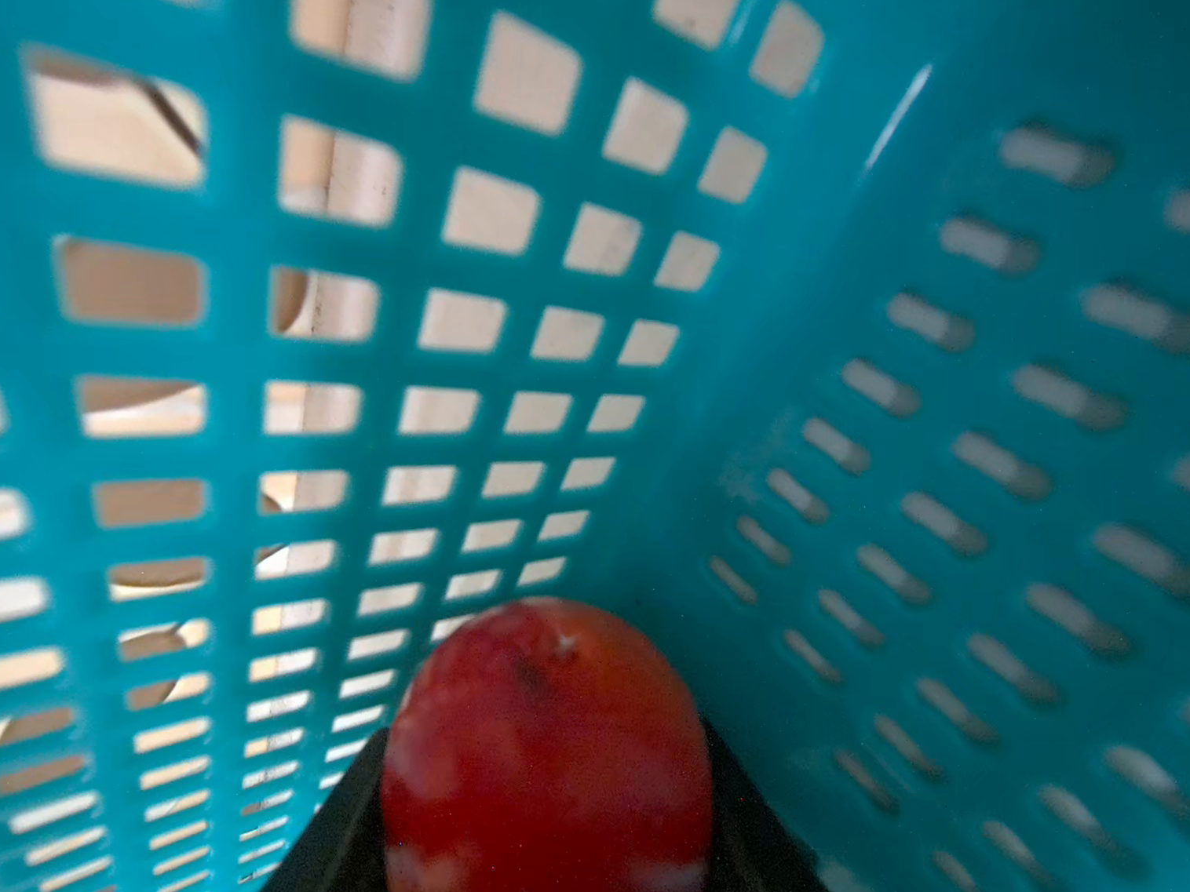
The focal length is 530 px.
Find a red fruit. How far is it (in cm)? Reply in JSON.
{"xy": [545, 785], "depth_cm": 6.3}
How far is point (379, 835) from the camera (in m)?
0.076
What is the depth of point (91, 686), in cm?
6.7
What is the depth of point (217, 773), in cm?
8.8
